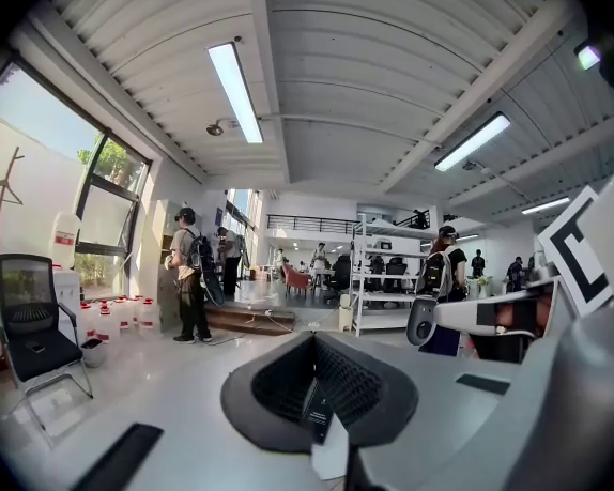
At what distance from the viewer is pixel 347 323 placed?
2502 mm

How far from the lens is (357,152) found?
7.394ft

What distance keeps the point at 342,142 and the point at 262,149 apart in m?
1.243

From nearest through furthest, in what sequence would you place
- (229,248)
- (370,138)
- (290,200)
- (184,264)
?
(184,264), (370,138), (229,248), (290,200)

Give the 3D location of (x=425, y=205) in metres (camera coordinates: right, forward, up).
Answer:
(2.676, 3.138, 0.938)

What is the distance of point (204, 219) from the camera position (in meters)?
3.284

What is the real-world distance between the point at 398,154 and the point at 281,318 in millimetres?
3206

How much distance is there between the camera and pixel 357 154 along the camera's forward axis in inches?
90.57

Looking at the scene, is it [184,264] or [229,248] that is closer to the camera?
[184,264]

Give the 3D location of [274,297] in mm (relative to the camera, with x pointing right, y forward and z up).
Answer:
(-759, 3572, -1208)

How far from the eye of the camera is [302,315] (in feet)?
9.194

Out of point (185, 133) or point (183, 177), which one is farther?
point (183, 177)

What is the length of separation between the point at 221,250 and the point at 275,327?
2.190 m

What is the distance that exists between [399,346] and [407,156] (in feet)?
9.281

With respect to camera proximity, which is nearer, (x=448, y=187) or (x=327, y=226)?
(x=448, y=187)

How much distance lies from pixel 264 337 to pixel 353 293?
5.571 ft

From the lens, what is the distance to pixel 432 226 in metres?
3.128

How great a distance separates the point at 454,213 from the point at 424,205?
1.034m

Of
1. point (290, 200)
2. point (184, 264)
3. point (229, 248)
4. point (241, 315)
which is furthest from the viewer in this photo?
point (290, 200)

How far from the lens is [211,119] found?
1655 mm

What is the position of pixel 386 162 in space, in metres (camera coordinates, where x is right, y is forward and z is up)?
(1.305, 2.361, 1.402)

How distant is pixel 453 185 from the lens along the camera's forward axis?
8.268 ft

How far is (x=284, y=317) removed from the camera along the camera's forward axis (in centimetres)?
250.1
